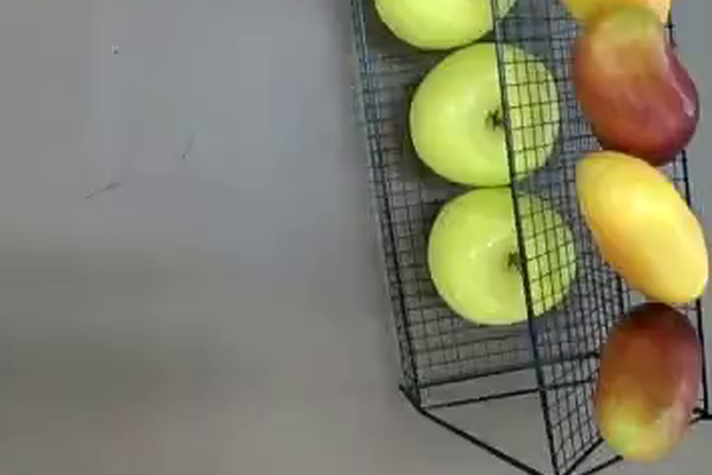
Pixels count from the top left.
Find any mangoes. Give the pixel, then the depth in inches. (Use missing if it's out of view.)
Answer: (642, 225), 18 in
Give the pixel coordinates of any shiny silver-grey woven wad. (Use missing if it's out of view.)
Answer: missing
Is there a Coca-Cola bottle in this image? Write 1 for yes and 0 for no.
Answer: 0
